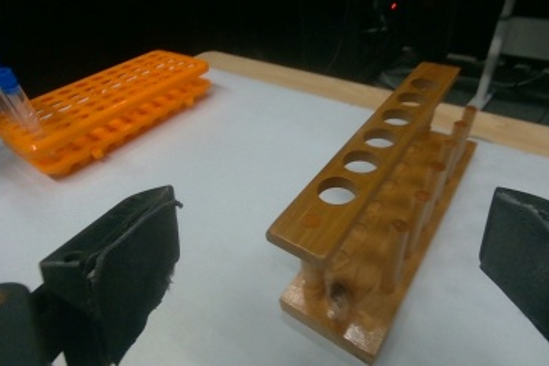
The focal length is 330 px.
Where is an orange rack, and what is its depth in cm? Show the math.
Pixel: (96, 112)
Opposite edges: (15, 150), (200, 75)
Apparent size = sqrt((200 - 15)^2 + (150 - 75)^2) = 200 px
Physical size: about 22.3 cm
Depth = focal length * physical size / apparent size = 330 * 22.3 / 200 = 36.8 cm
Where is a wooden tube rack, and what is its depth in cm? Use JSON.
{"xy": [414, 159], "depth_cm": 31.2}
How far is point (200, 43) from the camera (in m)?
1.56
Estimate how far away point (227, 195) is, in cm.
31.8
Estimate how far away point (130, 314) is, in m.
0.07
